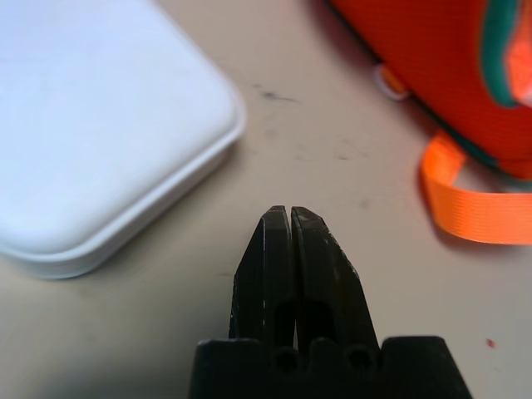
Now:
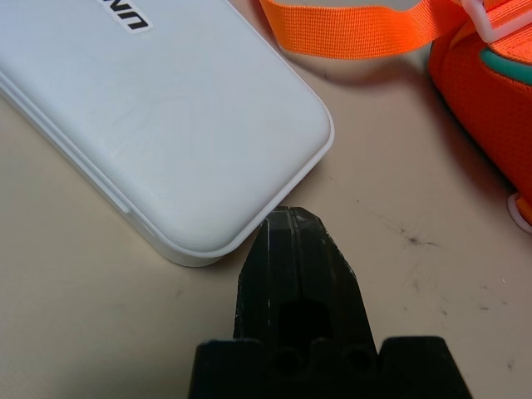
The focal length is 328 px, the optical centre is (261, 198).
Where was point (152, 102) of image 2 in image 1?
out of view
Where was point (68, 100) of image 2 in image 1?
out of view
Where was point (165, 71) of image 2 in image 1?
out of view
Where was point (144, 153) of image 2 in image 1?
out of view
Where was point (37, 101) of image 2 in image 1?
out of view
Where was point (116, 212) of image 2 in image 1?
out of view
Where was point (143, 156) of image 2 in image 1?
out of view
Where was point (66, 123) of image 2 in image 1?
out of view
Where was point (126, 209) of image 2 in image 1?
out of view
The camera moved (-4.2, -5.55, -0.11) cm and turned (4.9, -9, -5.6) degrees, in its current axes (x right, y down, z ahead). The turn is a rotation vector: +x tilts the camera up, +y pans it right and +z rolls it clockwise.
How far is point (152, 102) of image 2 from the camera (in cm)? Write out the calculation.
Match in image 1: out of view, so can't triangulate
Depth by eye ~ 11.7 cm
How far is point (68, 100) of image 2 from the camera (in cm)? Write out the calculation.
Match in image 1: out of view, so can't triangulate
Depth by eye ~ 10.7 cm
